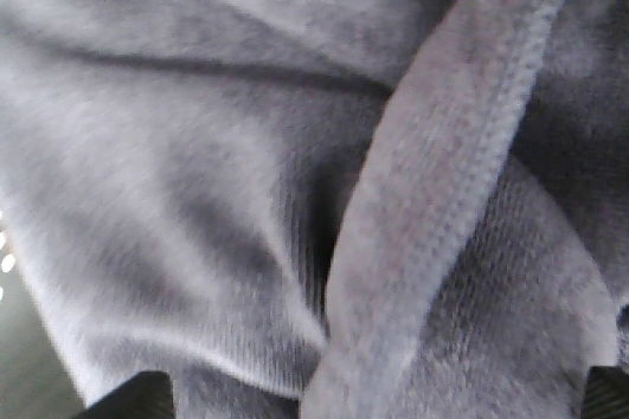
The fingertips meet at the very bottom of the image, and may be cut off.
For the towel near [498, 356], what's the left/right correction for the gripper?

right 1.1 inches

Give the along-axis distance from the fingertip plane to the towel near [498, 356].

0.7 inches

